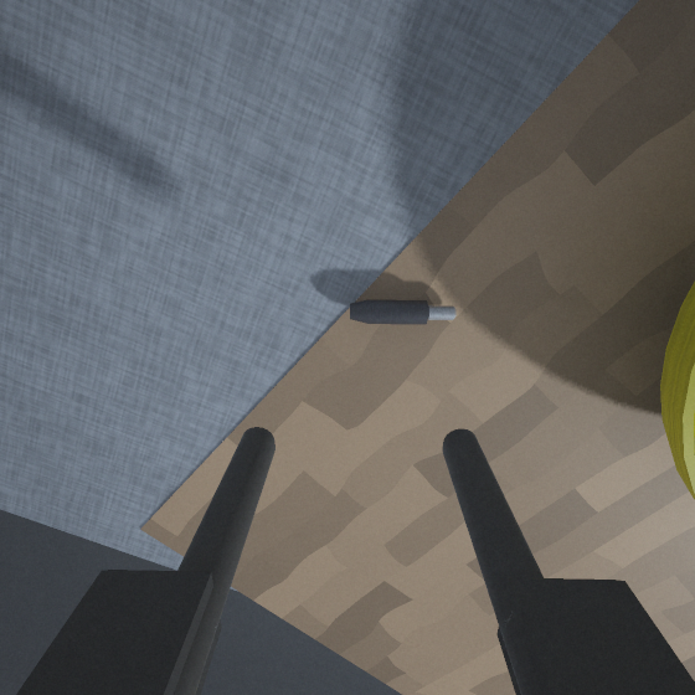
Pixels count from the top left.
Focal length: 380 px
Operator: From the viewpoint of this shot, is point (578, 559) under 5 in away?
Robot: no
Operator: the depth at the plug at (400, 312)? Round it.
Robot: The depth is 6 in.
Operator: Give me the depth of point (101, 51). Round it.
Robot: The camera is 5 in from point (101, 51).
